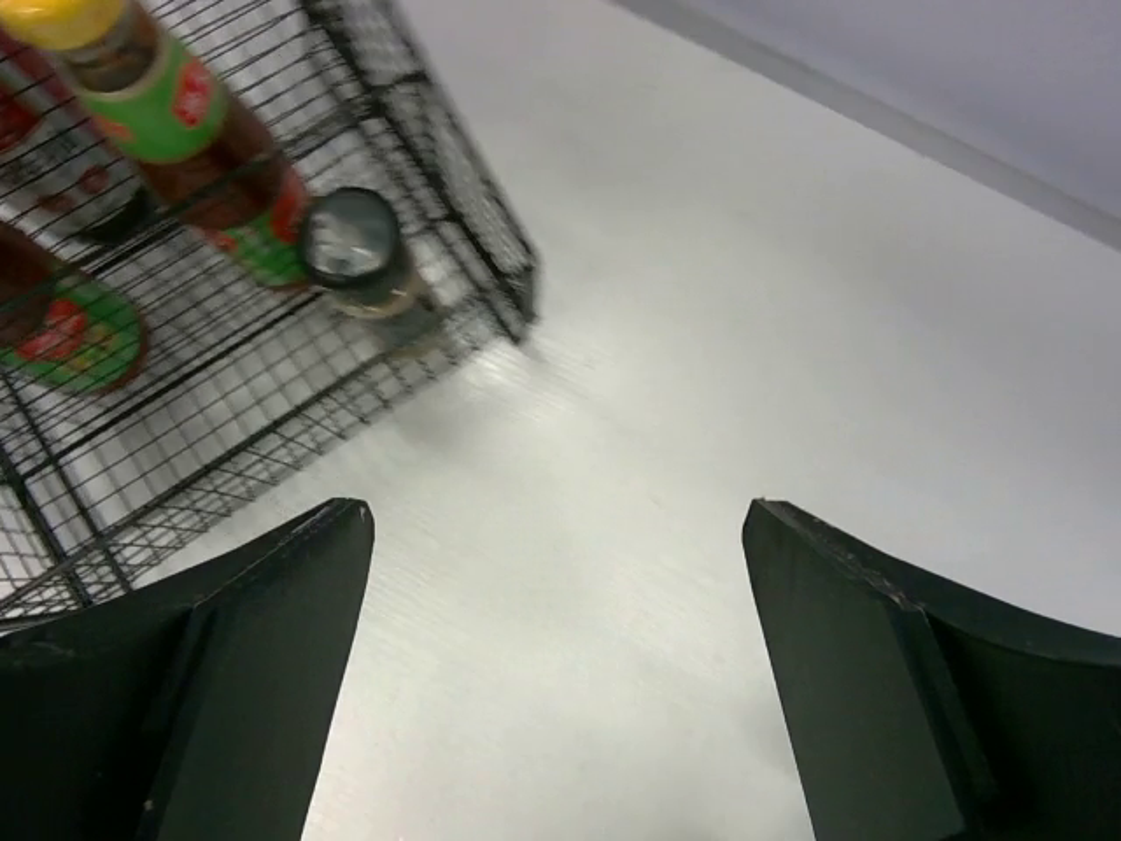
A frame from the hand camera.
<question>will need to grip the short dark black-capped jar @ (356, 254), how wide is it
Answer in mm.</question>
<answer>33 mm</answer>
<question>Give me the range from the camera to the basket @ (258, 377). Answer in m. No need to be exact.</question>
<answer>0.38 m</answer>
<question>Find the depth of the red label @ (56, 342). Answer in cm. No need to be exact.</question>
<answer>28 cm</answer>
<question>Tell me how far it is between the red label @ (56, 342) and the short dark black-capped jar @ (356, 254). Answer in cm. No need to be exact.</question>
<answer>14 cm</answer>
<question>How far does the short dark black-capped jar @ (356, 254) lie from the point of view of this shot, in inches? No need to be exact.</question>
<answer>10 in</answer>
